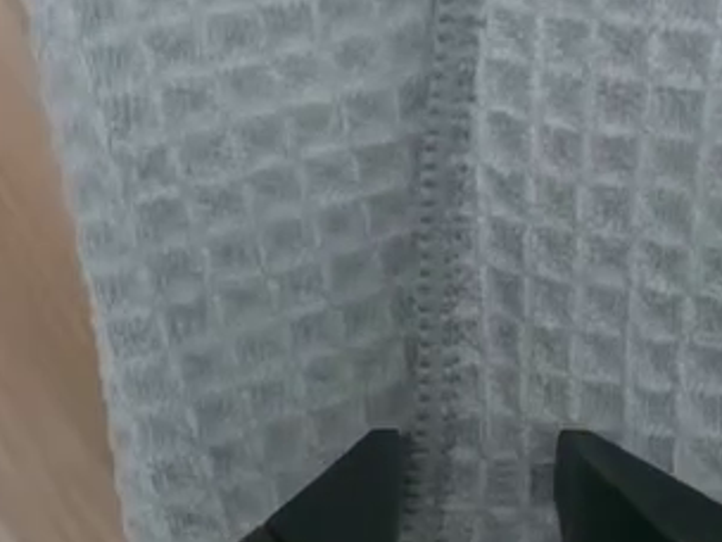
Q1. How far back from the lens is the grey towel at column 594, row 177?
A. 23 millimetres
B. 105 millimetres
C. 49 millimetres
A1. B

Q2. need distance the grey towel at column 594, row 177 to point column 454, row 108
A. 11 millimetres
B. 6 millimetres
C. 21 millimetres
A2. C

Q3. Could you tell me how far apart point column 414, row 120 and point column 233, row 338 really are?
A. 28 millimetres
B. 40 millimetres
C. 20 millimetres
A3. B

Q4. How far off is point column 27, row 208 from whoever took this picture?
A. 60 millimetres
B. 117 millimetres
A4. B

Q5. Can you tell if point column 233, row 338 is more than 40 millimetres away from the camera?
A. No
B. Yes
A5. B

